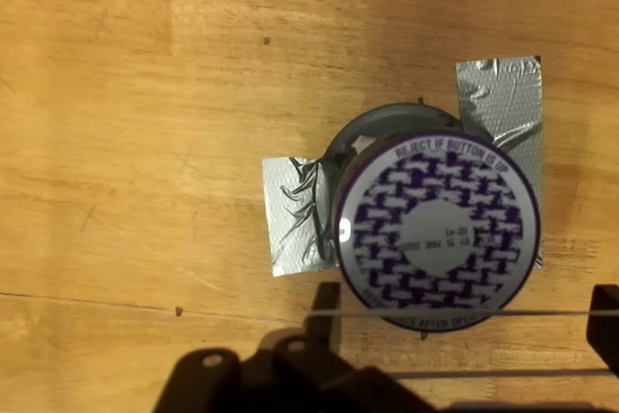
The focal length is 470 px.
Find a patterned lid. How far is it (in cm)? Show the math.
Location: (437, 217)
Endpoints: (337, 245), (538, 218)
Size in pixels = √((538 − 337)² + (245 − 218)²) = 203 px
Physical size ≈ 6.0 cm
Depth = focal length × physical size / size in pixels = 470 × 6.0 / 203 = 13.9 cm
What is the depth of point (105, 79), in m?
0.260
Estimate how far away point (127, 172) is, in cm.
26.9
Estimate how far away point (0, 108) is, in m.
0.261
